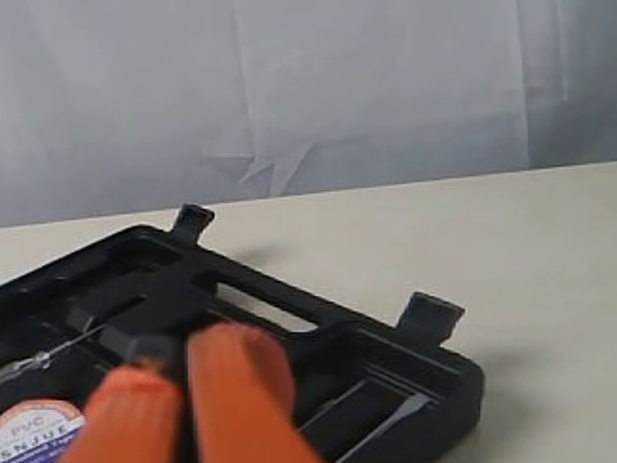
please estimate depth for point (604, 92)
About 80.2 centimeters
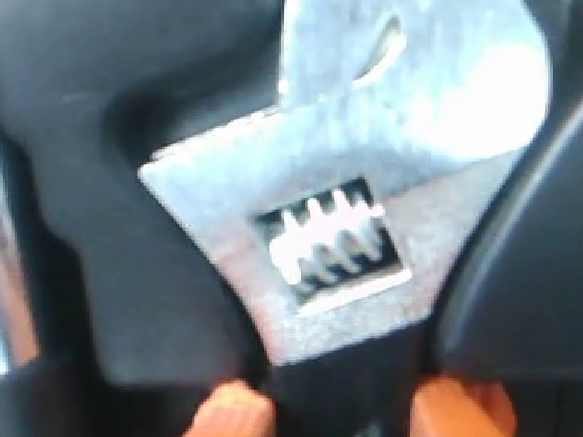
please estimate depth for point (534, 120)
About 8.7 centimeters
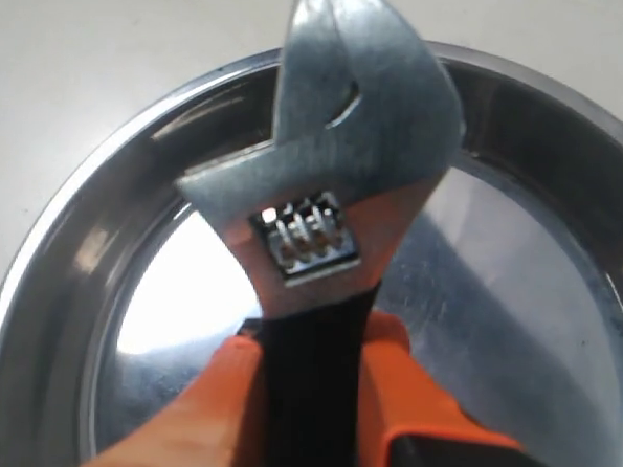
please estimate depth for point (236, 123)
About 20.5 centimeters
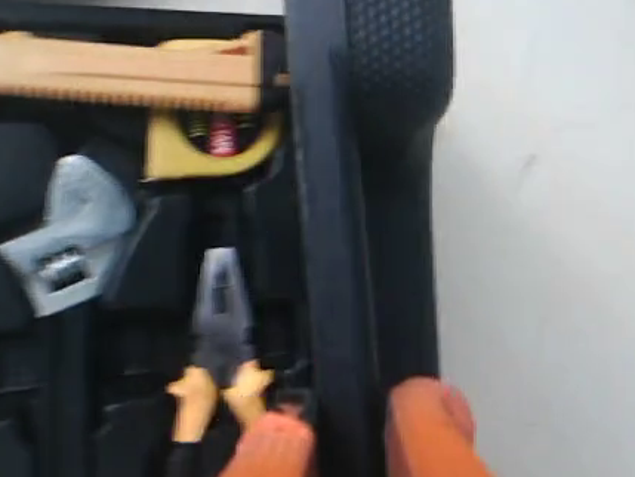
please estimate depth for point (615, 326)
About 41.8 centimeters
